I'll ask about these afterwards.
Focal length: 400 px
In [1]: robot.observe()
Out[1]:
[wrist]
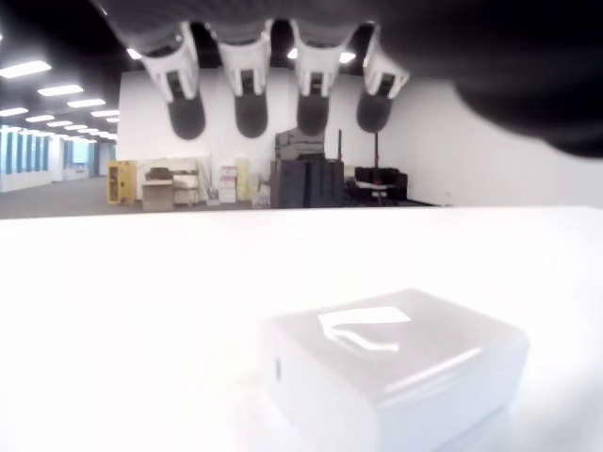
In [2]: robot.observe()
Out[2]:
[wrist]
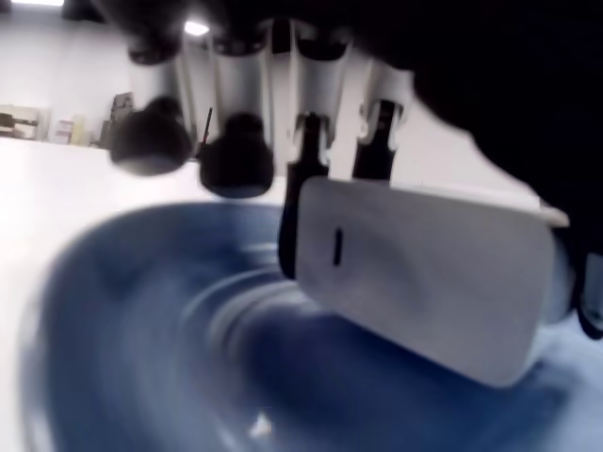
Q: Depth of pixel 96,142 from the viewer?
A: About 4433 mm.
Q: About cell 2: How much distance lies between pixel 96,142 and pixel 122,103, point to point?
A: About 664 mm.
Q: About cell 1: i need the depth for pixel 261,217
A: About 524 mm.
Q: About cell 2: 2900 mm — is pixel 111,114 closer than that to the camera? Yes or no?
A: No.
